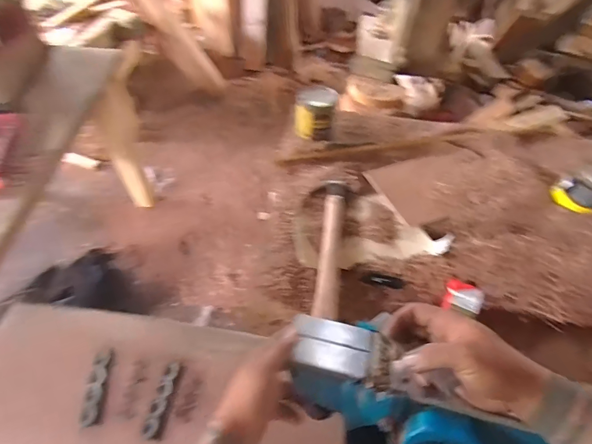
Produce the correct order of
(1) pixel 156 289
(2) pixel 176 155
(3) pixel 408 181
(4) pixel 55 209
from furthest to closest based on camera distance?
(2) pixel 176 155 → (4) pixel 55 209 → (1) pixel 156 289 → (3) pixel 408 181

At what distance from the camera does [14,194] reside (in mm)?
913

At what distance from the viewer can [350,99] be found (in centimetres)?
228.9

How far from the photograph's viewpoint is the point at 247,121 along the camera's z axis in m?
2.332

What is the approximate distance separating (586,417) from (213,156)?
2134mm

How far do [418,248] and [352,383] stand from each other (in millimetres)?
462

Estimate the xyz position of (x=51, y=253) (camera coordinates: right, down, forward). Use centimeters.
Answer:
(-127.5, 16.3, 182.6)

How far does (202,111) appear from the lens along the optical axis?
89.60 inches

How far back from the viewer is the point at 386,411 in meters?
0.396

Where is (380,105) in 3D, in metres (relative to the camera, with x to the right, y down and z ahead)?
(0.559, -0.764, 2.307)

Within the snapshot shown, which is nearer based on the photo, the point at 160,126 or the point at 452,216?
the point at 452,216

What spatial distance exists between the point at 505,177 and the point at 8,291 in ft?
6.818

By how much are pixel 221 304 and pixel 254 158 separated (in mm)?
964

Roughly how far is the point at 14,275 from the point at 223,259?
0.979 m

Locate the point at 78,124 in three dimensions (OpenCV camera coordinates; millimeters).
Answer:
(-707, -316, 1140)

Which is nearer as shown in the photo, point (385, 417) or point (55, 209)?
point (385, 417)

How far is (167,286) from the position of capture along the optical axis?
1.636 m

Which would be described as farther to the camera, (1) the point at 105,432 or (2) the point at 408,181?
(2) the point at 408,181

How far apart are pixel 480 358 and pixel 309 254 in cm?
48.0

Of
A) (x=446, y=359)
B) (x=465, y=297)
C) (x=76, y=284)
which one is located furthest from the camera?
(x=76, y=284)

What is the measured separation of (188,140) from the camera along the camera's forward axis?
89.30 inches

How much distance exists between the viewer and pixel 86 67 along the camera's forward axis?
140.2 centimetres

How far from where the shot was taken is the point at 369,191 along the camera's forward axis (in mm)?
906
